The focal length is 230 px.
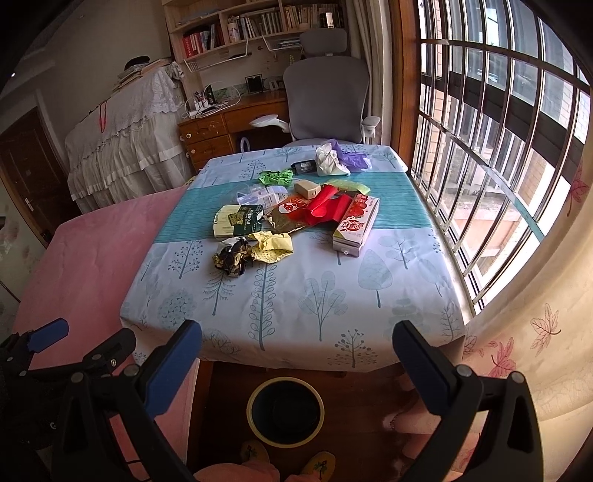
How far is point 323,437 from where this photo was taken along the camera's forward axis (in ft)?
2.217

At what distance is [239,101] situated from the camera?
1.235m

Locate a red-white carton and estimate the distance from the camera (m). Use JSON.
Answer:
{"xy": [355, 224], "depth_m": 0.391}

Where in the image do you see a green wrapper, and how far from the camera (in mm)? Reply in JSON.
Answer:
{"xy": [274, 177], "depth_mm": 537}

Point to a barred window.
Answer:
(501, 166)

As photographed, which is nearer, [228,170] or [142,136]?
[228,170]

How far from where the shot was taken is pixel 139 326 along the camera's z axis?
0.365 m

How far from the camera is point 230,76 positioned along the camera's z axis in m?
1.311

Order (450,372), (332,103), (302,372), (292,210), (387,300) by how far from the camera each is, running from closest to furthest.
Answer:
(450,372) < (387,300) < (292,210) < (302,372) < (332,103)

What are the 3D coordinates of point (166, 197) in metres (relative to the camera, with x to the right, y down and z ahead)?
(-0.601, -0.266, 0.895)

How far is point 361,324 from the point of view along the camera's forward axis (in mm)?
313

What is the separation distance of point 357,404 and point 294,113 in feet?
4.814

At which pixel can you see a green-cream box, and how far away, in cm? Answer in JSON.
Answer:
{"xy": [238, 221], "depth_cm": 44.0}

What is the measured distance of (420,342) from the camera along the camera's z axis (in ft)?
0.272

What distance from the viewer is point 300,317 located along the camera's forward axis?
0.336 metres

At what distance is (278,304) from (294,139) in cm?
117.5

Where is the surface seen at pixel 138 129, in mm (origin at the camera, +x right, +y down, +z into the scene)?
(-1129, -898, 1133)

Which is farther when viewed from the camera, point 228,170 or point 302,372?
point 302,372

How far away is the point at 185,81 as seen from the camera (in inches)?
45.02

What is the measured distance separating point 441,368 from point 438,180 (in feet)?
3.469

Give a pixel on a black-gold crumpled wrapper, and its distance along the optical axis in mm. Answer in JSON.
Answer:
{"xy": [232, 256], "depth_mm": 367}

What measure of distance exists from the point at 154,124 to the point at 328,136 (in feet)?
3.830

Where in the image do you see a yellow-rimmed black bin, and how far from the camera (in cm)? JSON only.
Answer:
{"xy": [285, 411], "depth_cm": 73.6}
